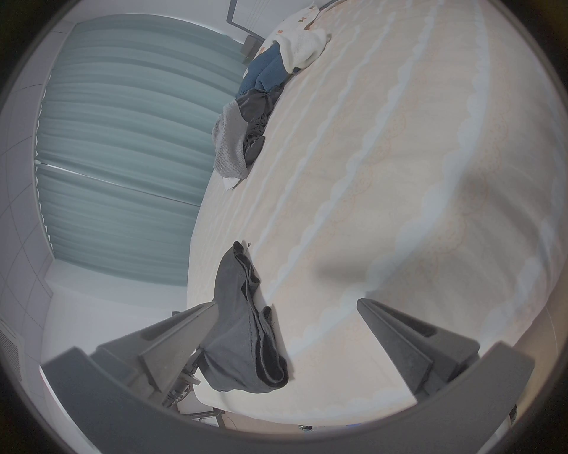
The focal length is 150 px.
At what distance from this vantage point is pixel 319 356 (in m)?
0.110

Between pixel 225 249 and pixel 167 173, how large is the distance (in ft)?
4.946

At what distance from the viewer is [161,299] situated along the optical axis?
6.245 ft

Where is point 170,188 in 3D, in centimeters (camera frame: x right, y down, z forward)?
(-121.4, -41.6, 138.2)

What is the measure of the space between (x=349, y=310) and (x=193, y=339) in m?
0.106

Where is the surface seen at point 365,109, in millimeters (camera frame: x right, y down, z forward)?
(84, -122, 122)

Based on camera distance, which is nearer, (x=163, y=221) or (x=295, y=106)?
(x=295, y=106)

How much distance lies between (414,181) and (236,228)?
32.4 cm

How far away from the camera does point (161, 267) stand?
6.153ft

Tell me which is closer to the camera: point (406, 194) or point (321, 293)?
point (406, 194)

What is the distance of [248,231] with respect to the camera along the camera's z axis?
282 mm

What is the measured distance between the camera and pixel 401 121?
0.300 ft

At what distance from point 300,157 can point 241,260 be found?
189 millimetres

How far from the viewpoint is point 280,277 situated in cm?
17.9

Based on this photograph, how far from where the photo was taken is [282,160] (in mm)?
236

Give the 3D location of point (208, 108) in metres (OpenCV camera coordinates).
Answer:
(-0.692, -1.089, 1.099)

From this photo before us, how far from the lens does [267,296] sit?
19.2 centimetres

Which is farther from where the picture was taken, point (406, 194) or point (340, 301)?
point (340, 301)

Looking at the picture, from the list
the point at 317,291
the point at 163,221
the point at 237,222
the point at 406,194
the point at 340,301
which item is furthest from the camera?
the point at 163,221

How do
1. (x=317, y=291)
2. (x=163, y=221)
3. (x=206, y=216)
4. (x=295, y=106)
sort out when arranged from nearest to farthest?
(x=317, y=291) < (x=295, y=106) < (x=206, y=216) < (x=163, y=221)

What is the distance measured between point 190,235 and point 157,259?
26.75 inches

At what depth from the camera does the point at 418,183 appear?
80 mm

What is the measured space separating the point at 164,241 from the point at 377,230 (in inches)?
89.89
